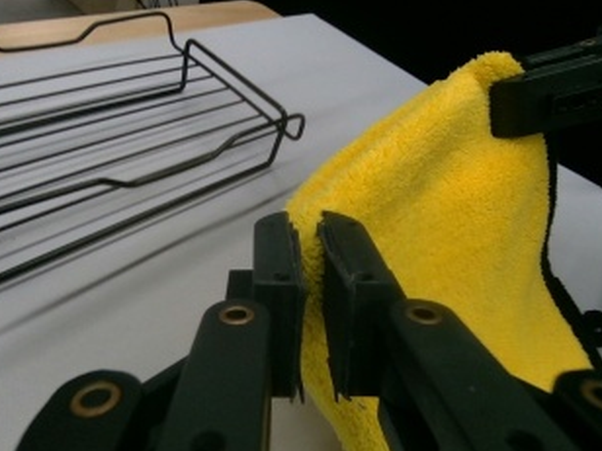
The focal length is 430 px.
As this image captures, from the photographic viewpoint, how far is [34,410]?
156mm

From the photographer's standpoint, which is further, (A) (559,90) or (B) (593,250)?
(B) (593,250)

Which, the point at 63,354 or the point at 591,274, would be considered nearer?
the point at 63,354

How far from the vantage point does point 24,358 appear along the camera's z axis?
16.7 centimetres

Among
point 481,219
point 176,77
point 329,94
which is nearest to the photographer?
point 481,219

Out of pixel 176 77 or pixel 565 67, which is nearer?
pixel 565 67

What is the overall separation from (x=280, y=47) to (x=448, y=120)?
33.2 centimetres

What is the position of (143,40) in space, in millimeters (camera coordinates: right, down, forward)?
(-147, -173, 382)

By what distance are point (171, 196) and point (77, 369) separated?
0.382 ft

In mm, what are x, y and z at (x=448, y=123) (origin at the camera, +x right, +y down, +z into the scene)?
(53, -37, 159)

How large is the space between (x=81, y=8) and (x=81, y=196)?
6.069ft

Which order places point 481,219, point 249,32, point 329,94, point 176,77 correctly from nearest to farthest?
point 481,219
point 176,77
point 329,94
point 249,32

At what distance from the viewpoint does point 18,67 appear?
29.9 cm

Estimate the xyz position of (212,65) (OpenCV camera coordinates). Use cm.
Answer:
(-8.2, -14.6, 38.1)

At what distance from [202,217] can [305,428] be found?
0.422 feet

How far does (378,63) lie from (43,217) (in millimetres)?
395

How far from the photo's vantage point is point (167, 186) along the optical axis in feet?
0.848

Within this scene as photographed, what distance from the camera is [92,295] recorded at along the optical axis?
0.195 meters

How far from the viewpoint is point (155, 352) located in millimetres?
186

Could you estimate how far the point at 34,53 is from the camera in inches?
12.53

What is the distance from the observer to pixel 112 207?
0.769 ft

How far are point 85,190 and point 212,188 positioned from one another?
0.076m

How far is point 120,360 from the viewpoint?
0.585 ft
